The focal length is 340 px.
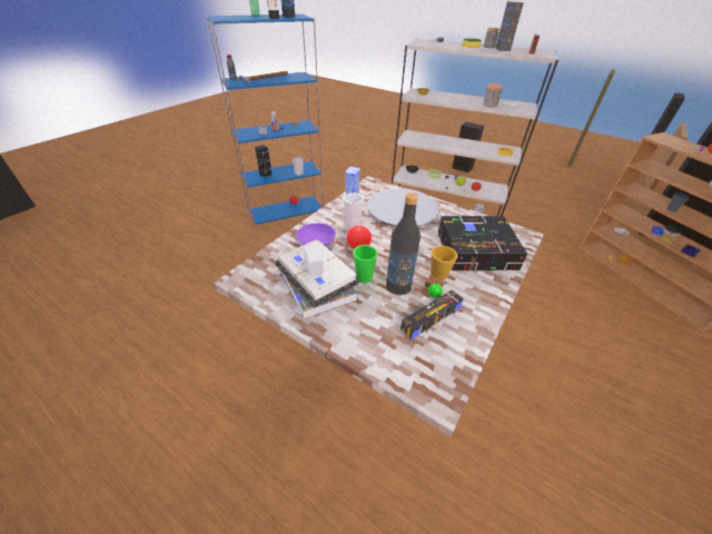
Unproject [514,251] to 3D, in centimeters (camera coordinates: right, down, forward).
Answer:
(47.6, -4.5, 103.5)

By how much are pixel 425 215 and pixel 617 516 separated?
1.343 meters

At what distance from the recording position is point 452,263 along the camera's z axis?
982 mm

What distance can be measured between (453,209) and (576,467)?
117.8 cm

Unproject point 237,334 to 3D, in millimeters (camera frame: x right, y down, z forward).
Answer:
(-647, 367, 1882)

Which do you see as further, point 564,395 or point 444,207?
point 564,395

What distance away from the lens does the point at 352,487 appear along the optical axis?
1346 mm

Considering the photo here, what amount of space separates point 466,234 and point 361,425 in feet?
3.188

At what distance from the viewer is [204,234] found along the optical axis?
2.553 metres

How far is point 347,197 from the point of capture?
118.6cm

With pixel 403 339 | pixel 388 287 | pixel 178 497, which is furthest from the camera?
pixel 178 497

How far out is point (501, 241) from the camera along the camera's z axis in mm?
1071

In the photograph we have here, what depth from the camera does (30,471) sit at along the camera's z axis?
136.4cm

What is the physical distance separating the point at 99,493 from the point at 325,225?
1.336 meters

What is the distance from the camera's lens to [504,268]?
42.12 inches

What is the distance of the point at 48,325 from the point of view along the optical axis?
1.897m

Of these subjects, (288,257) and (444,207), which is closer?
(288,257)

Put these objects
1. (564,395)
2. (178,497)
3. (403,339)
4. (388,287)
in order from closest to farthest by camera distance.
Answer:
(403,339) → (388,287) → (178,497) → (564,395)

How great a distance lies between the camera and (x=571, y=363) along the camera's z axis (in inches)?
70.59

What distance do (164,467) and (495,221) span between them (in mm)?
1581

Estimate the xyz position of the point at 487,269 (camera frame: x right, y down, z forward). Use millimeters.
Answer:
(409, 9, 1071)

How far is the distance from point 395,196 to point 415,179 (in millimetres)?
1325

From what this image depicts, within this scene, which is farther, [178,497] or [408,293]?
[178,497]
